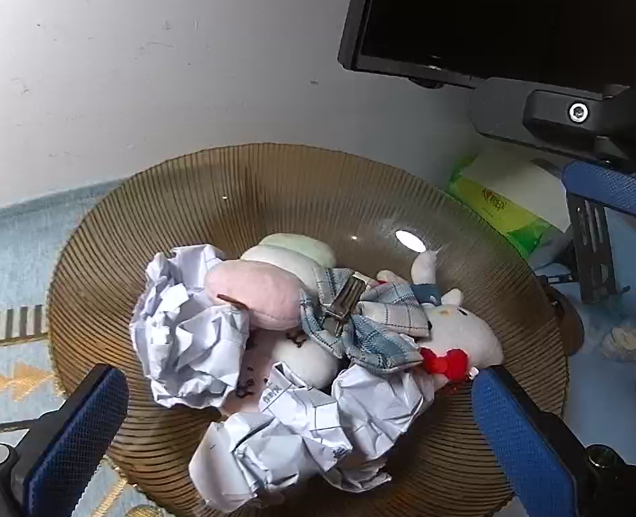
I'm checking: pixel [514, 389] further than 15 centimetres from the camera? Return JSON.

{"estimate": false}

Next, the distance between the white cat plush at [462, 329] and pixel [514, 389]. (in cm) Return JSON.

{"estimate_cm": 12.9}

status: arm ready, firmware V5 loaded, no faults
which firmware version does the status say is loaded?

the loaded firmware is V5.

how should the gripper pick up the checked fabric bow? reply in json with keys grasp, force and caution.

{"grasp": "pinch the metal clip or the gathered middle from above", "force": "light", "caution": "lift slowly so it doesn't drag the things around it"}

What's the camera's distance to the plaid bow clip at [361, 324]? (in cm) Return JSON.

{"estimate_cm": 19.1}

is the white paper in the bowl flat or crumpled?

it's crumpled up into loose balls.

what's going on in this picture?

a gripper with blue pads is poised over a ribbed, brownish see-through bowl holding soft toys, a fabric bow and wads of paper, with a dark screen behind it.

